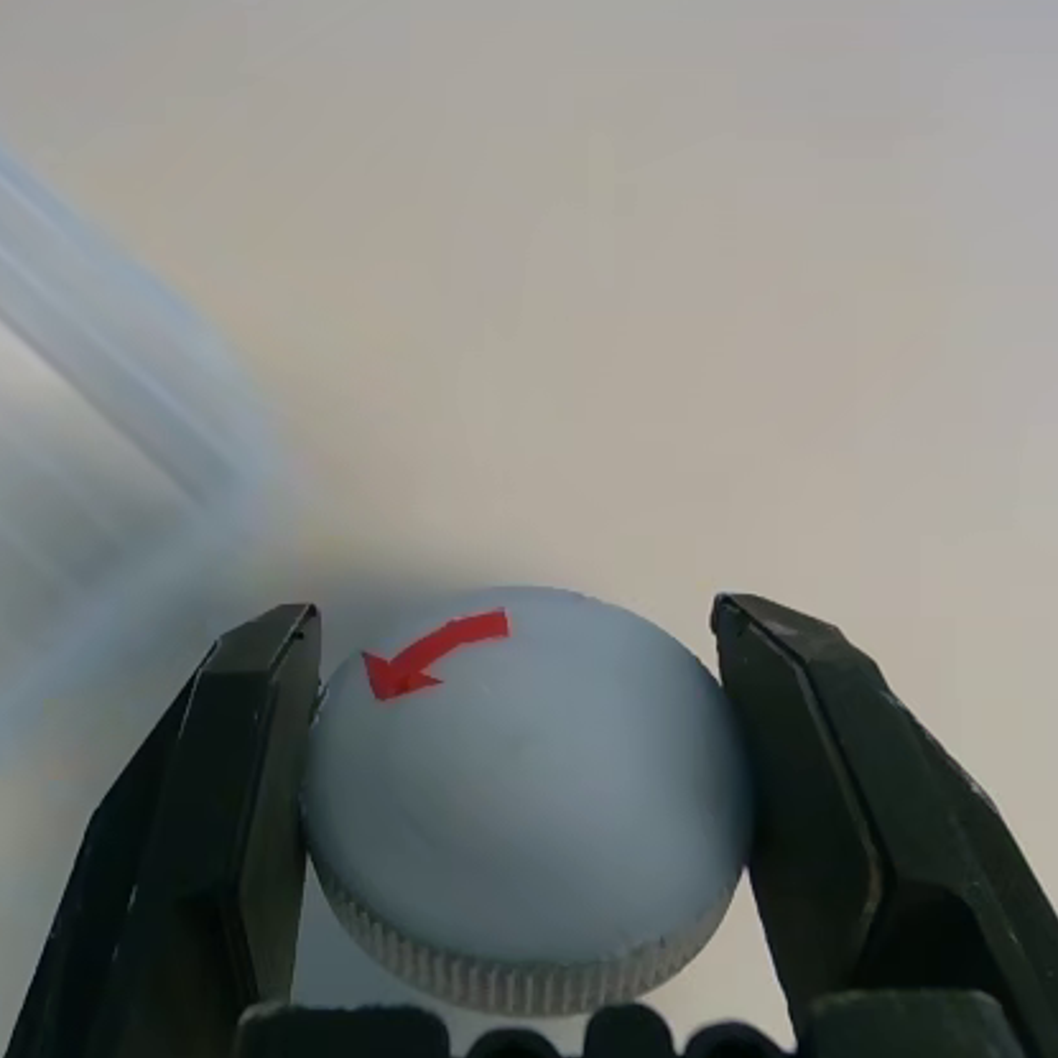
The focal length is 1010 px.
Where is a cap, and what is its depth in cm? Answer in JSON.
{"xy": [526, 758], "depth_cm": 10.5}
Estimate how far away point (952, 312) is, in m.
0.227
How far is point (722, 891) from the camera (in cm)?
10.3
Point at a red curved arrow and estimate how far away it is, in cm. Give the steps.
Location: (439, 653)
Edge pixels: (371, 680), (509, 627)
Apparent size = √((509 - 371)² + (680 - 627)²) = 148 px
True size ≈ 1.7 cm
Depth = focal length × true size / apparent size = 1010 × 1.7 / 148 = 11.6 cm
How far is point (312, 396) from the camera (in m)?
0.209
